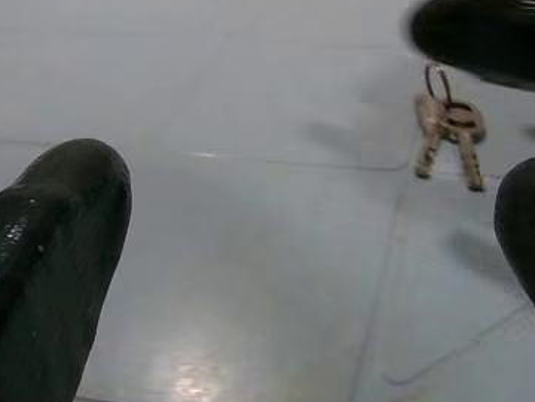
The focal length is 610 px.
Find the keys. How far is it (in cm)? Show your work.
Pixel: (448, 133)
Opposite edges: (421, 128), (486, 128)
Size in the image = 486 − 421 = 65 px
Actual size ≈ 2.5 cm
Depth = focal length × actual size / size in the image = 610 × 2.5 / 65 = 23.5 cm
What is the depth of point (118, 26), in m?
0.361
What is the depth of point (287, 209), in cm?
21.0
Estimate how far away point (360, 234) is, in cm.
19.7
